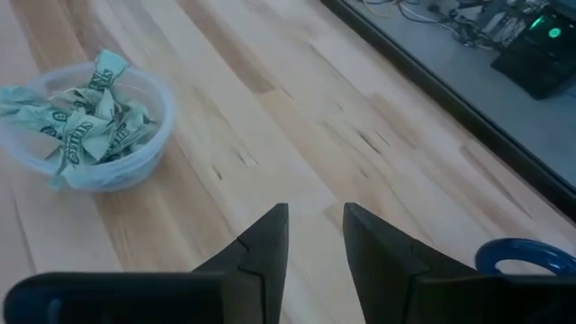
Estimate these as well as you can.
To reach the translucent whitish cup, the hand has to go left.
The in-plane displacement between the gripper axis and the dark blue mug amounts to 16cm to the right and 7cm down.
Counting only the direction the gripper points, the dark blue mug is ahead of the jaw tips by 7cm.
